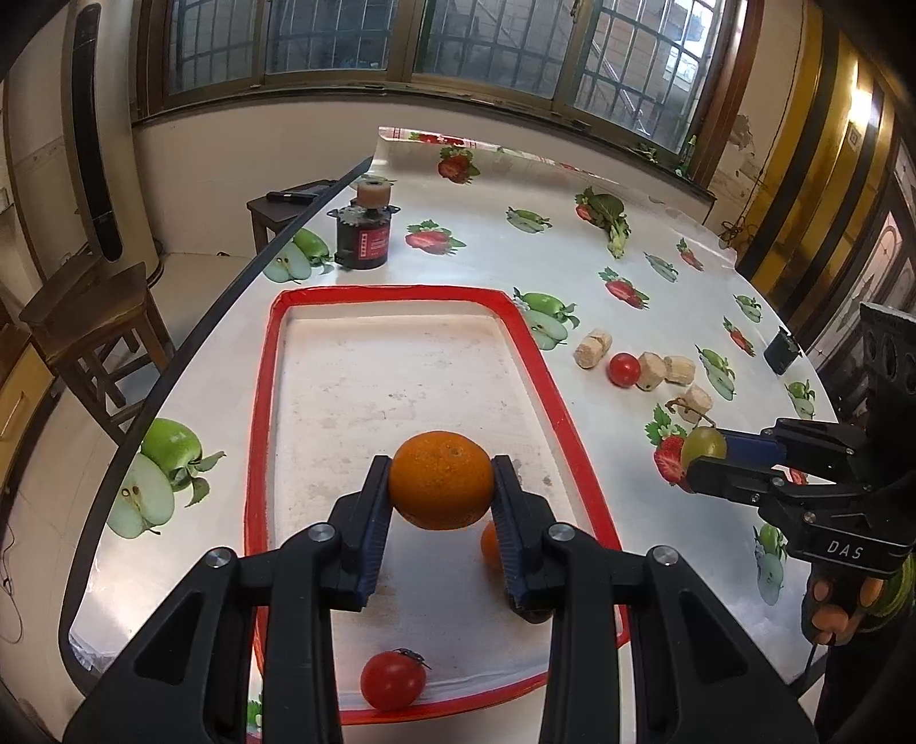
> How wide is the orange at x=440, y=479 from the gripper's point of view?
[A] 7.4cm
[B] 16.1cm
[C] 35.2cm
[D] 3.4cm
D
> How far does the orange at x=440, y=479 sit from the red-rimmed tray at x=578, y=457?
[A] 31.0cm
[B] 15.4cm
B
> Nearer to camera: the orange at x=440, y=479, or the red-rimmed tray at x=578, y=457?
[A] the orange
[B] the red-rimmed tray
A
